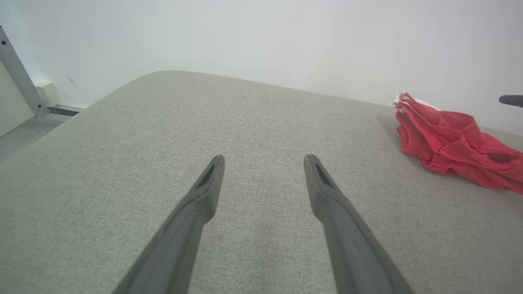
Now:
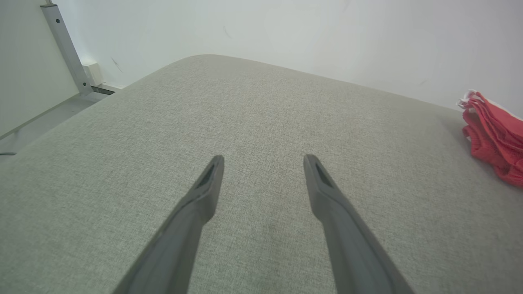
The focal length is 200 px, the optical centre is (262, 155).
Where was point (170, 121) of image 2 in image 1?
[125, 147]
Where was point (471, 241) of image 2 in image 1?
[395, 229]
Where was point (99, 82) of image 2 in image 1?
[56, 102]
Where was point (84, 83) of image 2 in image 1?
[39, 105]
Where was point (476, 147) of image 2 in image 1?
[405, 144]
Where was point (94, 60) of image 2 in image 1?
[48, 80]
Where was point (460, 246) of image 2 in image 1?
[385, 235]
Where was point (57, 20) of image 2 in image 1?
[3, 42]
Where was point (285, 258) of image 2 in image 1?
[233, 264]
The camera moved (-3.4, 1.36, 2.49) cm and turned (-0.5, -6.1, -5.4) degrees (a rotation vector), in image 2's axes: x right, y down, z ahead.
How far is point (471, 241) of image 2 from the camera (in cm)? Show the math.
In image 1: (395, 229)
Lens distortion: too large to triangulate
Depth ≈ 17.2 cm
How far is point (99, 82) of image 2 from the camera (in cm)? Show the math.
In image 1: (56, 102)
Lens distortion: too large to triangulate
Depth ≈ 83.8 cm
